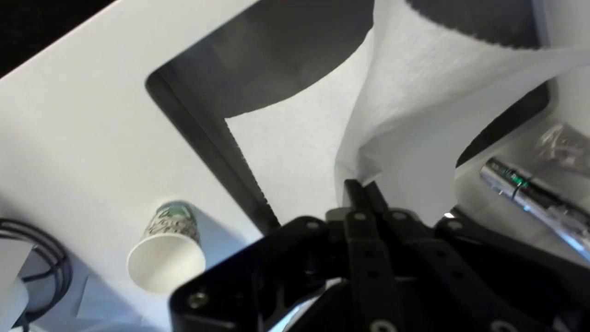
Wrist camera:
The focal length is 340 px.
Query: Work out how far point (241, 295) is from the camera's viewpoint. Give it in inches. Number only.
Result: 3.5
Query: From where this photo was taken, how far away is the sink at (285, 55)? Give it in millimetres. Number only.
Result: 473
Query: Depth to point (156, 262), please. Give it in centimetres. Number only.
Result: 43.8
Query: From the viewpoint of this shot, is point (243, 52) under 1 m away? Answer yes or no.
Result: yes
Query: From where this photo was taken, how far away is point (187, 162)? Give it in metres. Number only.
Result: 0.474
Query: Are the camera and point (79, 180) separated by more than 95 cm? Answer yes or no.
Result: no
